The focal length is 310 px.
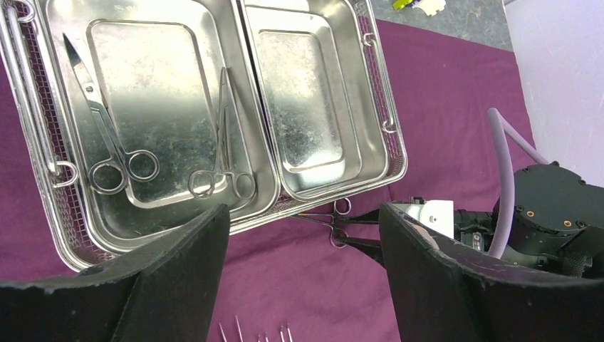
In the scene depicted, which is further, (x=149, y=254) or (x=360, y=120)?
(x=360, y=120)

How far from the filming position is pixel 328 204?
0.390m

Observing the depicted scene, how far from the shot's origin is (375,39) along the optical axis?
37.8 cm

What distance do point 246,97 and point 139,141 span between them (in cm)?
10.9

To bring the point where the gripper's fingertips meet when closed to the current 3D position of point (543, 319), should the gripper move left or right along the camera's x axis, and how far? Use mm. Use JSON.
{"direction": "right", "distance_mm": 40}

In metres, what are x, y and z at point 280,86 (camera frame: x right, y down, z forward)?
(-0.032, -0.102, 0.368)

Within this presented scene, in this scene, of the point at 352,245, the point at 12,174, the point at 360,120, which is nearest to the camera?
the point at 12,174

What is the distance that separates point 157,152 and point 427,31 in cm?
51.4

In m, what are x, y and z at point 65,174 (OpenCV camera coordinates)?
(-0.160, 0.002, 0.202)

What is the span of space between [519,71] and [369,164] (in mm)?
641

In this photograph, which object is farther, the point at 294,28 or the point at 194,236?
the point at 294,28

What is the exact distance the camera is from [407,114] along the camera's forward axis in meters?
0.499

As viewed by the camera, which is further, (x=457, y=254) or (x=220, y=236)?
(x=220, y=236)

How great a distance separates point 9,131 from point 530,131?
0.944m

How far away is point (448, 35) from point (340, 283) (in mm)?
517

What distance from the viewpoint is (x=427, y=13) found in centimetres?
56.6

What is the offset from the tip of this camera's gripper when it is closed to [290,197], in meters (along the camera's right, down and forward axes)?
(-0.014, 0.006, 0.159)

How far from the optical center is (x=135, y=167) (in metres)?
0.275

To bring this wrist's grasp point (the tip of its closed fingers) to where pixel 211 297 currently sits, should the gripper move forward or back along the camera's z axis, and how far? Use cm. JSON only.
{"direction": "back", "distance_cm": 2.9}

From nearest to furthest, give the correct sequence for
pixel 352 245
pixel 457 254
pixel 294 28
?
pixel 457 254
pixel 352 245
pixel 294 28

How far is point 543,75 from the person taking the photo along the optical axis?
745 millimetres

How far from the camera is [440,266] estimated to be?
8.0 cm

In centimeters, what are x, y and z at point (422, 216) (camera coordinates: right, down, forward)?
(8.7, 3.3, 23.0)

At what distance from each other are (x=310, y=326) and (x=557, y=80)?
31.54 inches

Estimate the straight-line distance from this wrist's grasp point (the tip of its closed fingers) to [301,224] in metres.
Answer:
0.222

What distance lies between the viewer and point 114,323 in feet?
0.198

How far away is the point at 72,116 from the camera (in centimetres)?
25.4
